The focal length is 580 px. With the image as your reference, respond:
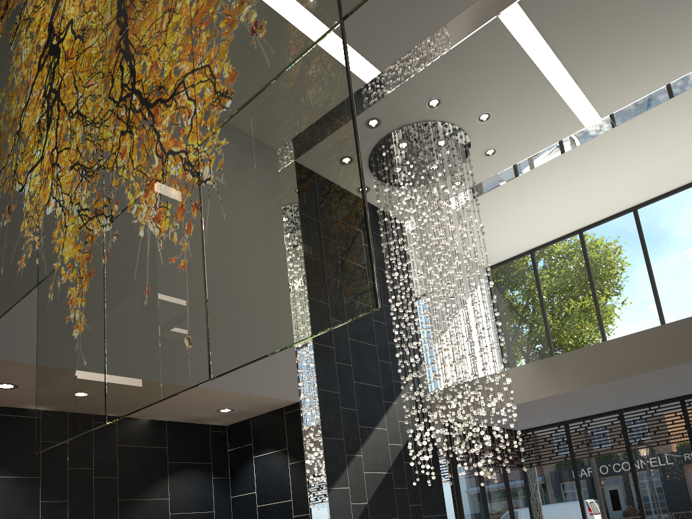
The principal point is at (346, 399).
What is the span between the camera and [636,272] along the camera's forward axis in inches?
361

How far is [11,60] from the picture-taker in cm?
236

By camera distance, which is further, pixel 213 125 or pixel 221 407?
pixel 221 407

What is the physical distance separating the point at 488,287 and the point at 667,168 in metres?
4.01

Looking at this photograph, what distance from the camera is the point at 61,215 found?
1.85 m

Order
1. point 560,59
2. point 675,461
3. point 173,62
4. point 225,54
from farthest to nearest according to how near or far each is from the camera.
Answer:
point 675,461 > point 560,59 > point 173,62 > point 225,54

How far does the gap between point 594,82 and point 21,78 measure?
248 inches

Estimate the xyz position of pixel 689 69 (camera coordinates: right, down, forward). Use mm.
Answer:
(3817, -3661, 6473)

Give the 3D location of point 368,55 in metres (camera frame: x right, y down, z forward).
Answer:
(0.23, -3.43, 5.81)

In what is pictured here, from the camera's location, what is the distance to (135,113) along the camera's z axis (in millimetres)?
1575

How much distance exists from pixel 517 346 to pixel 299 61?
9.76 m

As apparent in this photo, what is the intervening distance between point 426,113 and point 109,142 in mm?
5865

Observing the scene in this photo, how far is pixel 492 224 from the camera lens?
935 centimetres

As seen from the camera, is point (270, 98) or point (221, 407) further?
point (221, 407)

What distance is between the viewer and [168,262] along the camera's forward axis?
54.3 inches

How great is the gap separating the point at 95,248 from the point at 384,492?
576 cm

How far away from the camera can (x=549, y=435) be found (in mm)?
9825

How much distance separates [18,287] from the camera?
2030 mm

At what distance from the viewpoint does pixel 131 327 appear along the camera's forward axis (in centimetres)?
147

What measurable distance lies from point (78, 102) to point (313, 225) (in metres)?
1.28

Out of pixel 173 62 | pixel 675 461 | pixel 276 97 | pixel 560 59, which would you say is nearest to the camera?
pixel 276 97

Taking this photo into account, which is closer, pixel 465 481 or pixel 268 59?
pixel 268 59

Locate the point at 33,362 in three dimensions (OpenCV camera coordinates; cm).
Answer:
(-231, -27, 430)
